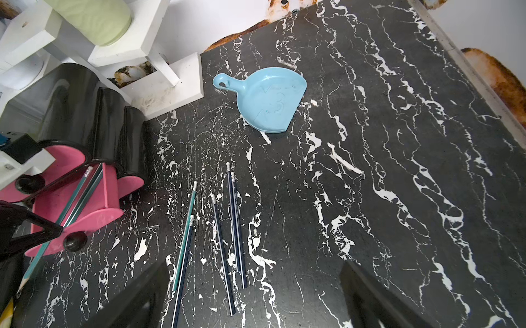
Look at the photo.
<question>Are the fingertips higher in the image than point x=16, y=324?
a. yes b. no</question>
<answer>a</answer>
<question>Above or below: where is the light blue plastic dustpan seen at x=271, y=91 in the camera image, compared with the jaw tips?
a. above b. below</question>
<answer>a</answer>
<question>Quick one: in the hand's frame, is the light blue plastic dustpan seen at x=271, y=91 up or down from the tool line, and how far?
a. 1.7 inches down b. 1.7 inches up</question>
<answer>b</answer>
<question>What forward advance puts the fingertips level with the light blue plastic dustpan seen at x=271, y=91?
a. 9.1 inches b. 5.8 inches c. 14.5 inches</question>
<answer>c</answer>
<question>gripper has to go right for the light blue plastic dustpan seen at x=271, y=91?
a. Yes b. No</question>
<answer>a</answer>
